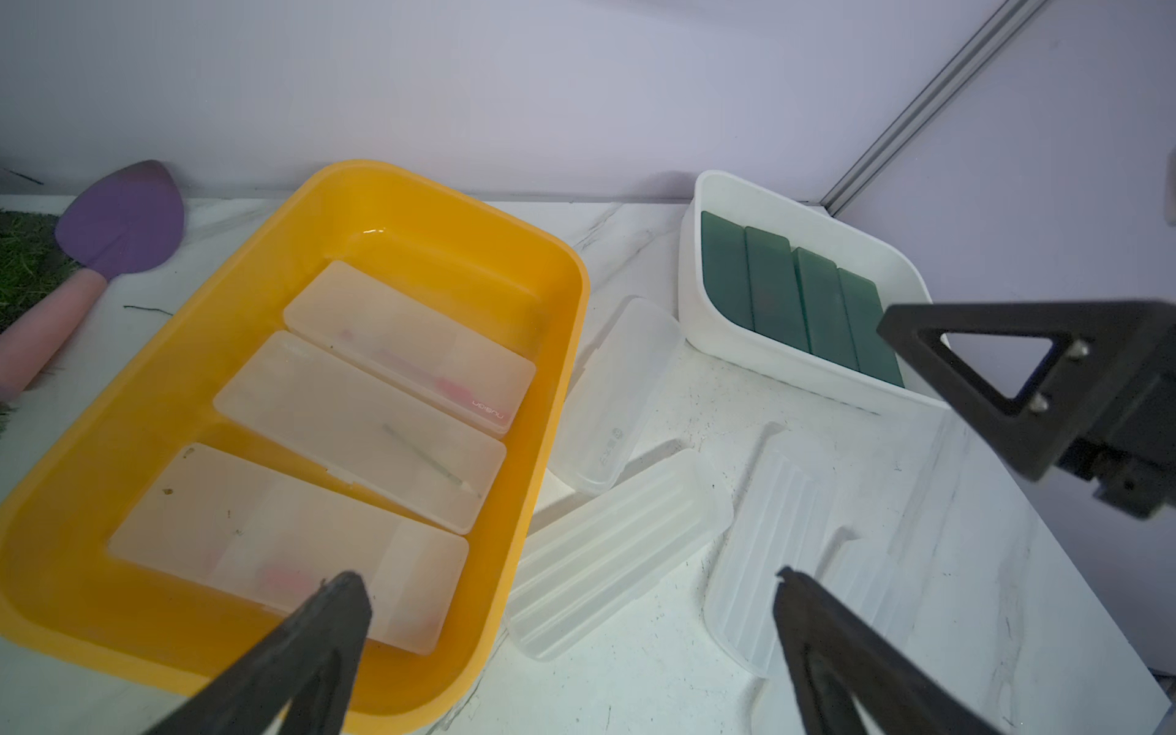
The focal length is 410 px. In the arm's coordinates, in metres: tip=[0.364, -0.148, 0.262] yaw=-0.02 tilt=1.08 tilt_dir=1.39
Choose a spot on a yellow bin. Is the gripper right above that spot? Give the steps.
Yellow bin: pixel (458, 209)
Where the gripper would land: (490, 630)
Gap right in the picture: about -0.066 m
Gap up in the picture: about 0.317 m
Picture right, in the arm's axes = (cos(yaw), sin(yaw)) = (cos(-0.02), sin(-0.02)) = (1.000, -0.020)
Picture up, in the arm's axes = (-sin(yaw), cos(yaw)) = (0.020, 1.000)
Move = gap right * picture right + gap up * picture up = -0.066 * (1.000, -0.020) + 0.317 * (0.020, 1.000) = (-0.060, 0.318) m
Goal = tip + move = (0.364, -0.148) + (-0.060, 0.318) = (0.304, 0.170) m
Length of the move = sqrt((-0.060)^2 + 0.318^2) = 0.324 m
Lined up (within 0.02 m)? 0.324 >= 0.02, so no
